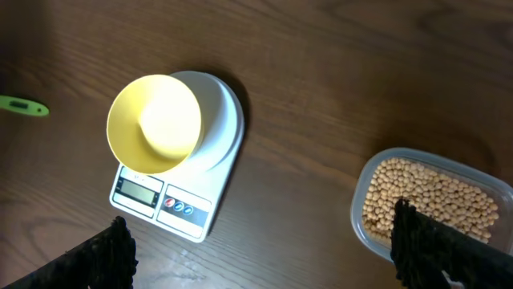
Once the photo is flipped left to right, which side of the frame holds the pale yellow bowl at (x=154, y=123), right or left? Right.
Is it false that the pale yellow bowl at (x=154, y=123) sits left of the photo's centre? No.
